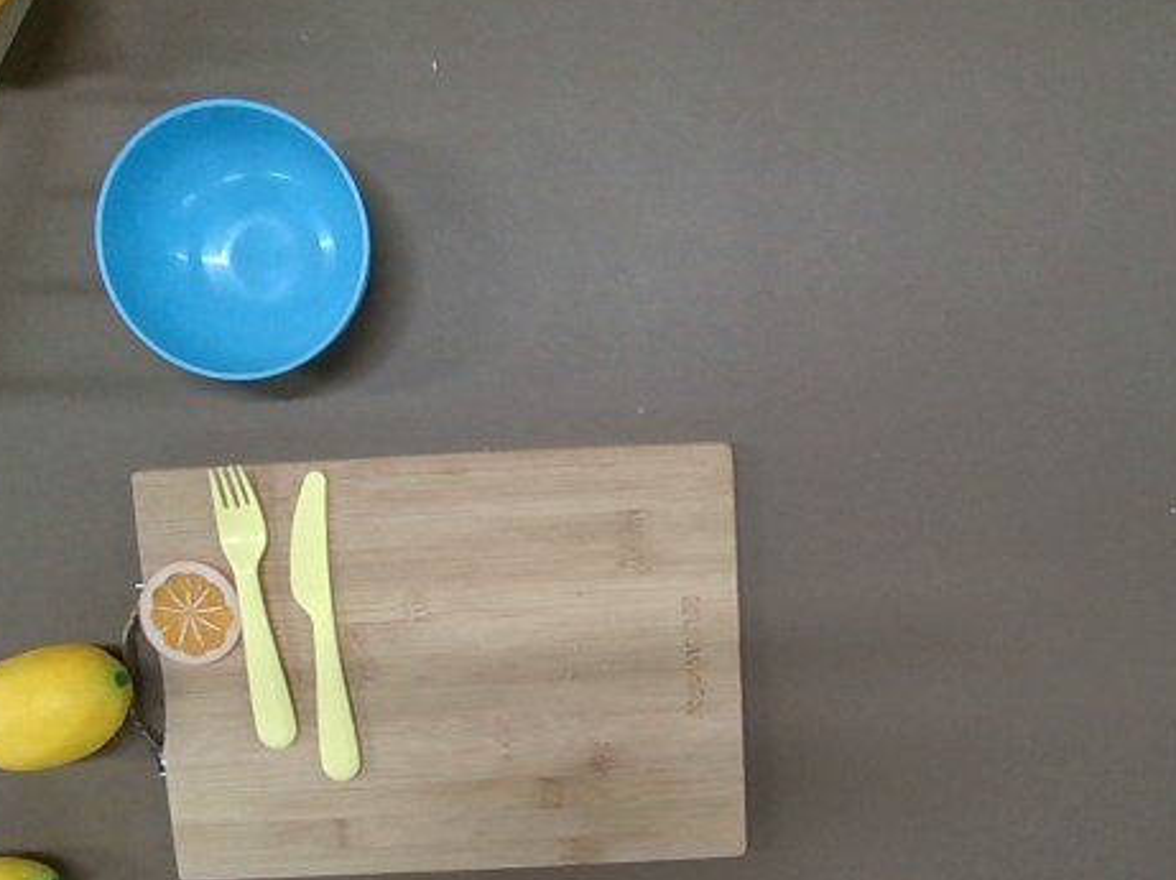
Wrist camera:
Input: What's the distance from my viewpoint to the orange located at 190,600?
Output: roughly 54.6 cm
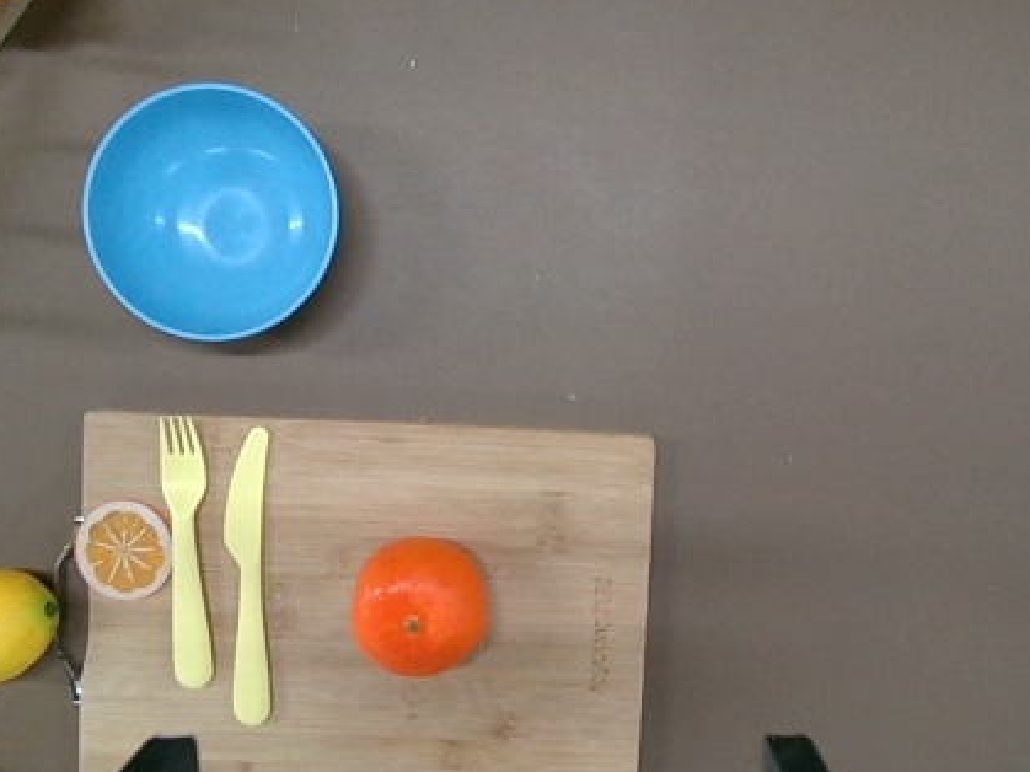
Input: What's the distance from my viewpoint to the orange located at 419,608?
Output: roughly 49.7 cm
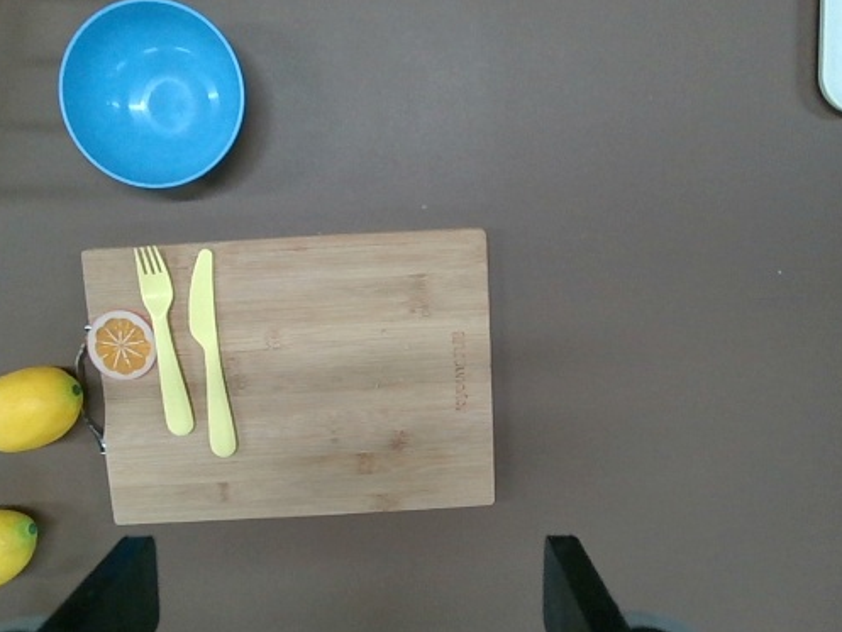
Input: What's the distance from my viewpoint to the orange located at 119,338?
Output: roughly 53.8 cm
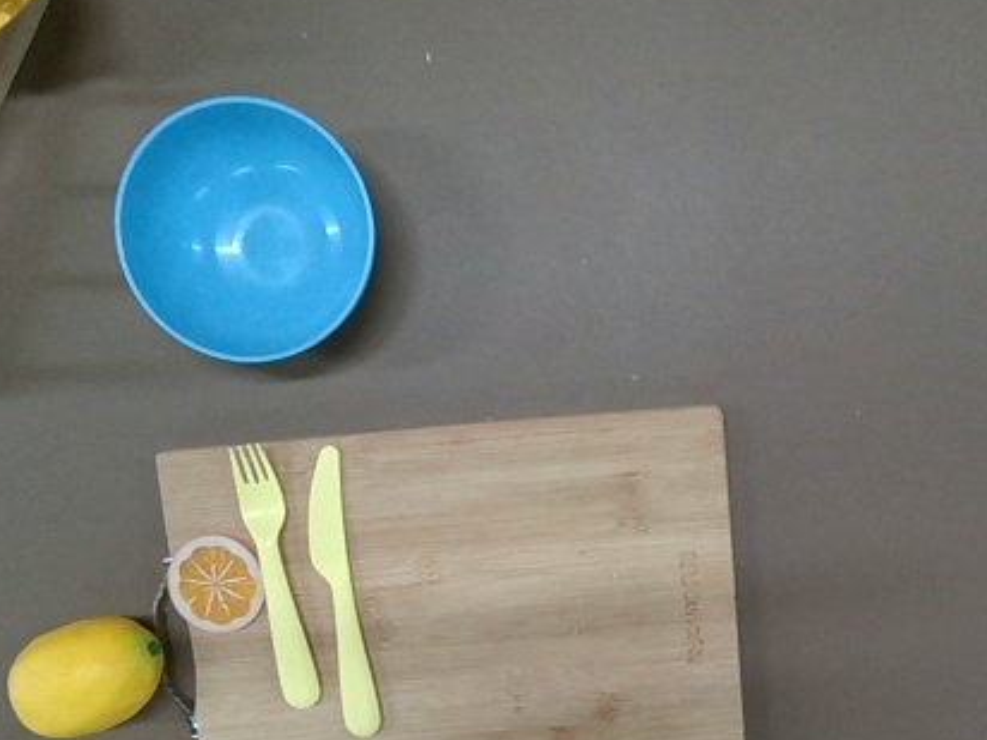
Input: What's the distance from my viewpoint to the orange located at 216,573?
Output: roughly 54.3 cm
